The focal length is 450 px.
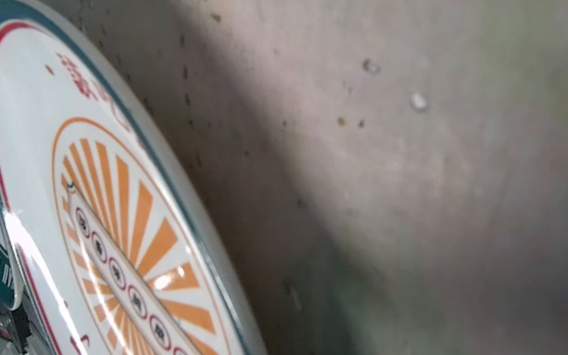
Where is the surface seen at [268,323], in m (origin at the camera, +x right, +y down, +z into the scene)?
(-0.004, 0.031, 0.105)

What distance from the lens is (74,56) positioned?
0.299ft

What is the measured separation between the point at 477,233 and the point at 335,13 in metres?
0.035

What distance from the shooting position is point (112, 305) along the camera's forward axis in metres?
0.168

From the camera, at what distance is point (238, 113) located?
3.49 inches

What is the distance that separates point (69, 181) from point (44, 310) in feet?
0.302

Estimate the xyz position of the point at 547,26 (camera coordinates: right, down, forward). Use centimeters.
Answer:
(2.8, -1.5, 5.0)

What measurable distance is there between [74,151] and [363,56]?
11.3cm

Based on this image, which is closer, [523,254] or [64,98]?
[523,254]

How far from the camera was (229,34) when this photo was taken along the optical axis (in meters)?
0.083

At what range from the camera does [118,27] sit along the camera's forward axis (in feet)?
0.362

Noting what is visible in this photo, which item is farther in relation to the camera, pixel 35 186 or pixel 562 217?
pixel 35 186

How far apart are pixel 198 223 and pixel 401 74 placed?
1.56 inches

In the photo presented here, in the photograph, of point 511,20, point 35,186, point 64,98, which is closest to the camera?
point 511,20

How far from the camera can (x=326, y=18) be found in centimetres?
6.8

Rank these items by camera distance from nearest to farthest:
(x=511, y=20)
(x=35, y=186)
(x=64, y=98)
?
(x=511, y=20) → (x=64, y=98) → (x=35, y=186)

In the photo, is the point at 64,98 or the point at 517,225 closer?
the point at 517,225

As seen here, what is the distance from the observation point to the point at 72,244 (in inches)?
7.07

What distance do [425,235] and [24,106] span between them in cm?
14.2

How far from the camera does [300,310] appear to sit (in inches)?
3.75

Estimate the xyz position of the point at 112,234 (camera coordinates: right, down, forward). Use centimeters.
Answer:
(-5.6, 1.7, 14.4)

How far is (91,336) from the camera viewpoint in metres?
0.197

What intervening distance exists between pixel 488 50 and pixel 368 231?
0.033 meters
